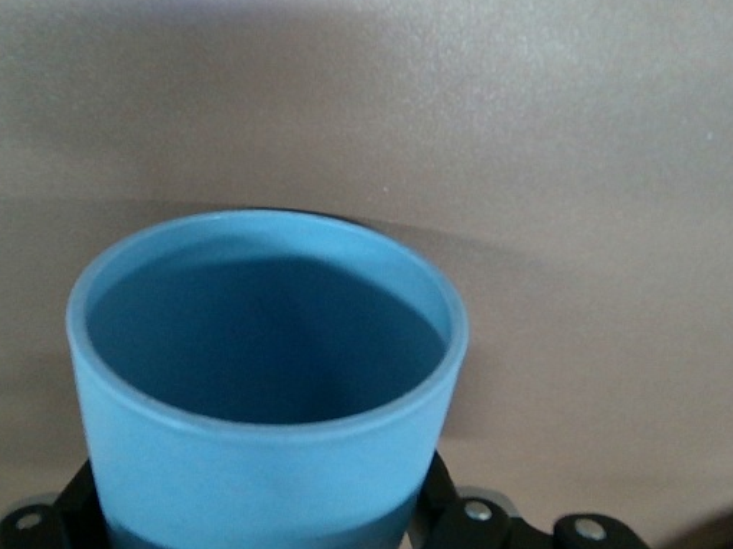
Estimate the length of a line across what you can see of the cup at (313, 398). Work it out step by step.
True size ≈ 6.7 cm
Edges: (79, 398), (449, 398)
Size in pixels = 449 - 79 = 370 px
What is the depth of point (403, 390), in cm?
13.8
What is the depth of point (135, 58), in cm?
13.0
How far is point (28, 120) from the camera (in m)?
0.135
